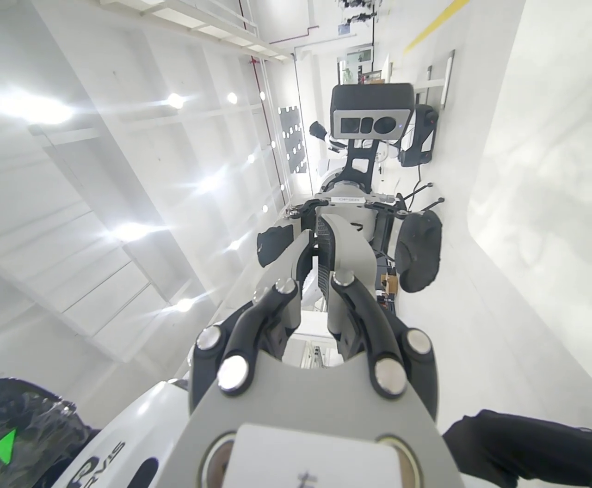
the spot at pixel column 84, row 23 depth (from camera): 11.2 feet
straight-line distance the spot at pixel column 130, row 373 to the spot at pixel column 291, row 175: 23.4 feet
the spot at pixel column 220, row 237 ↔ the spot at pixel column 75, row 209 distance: 8.6 feet
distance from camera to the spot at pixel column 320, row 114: 23.9 feet
